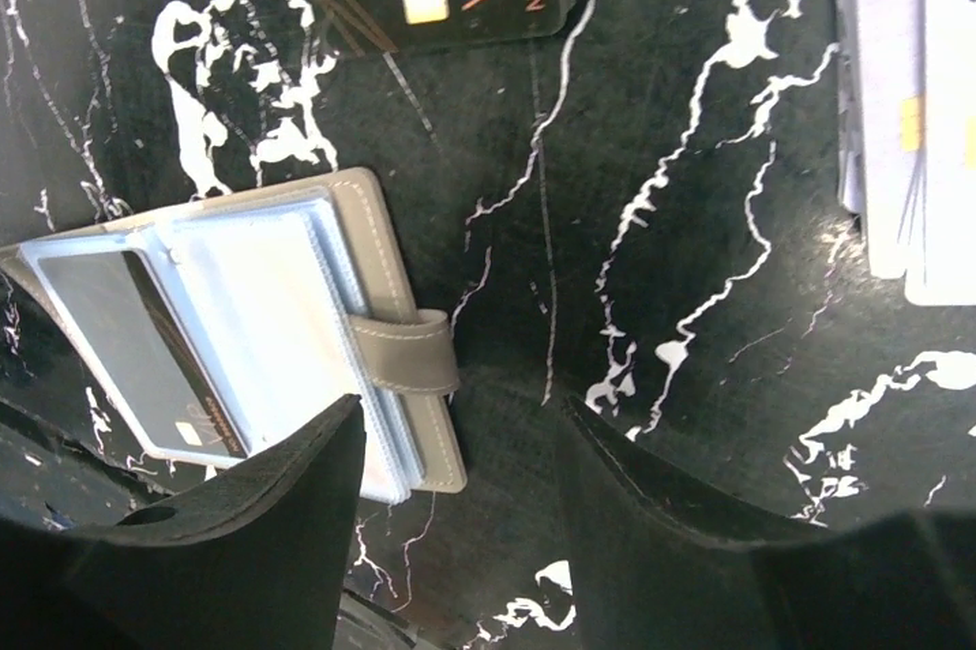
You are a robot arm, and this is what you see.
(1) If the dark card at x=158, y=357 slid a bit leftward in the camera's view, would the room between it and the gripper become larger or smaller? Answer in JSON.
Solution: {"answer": "larger"}
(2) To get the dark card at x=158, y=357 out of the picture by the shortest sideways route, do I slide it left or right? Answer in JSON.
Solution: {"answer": "left"}
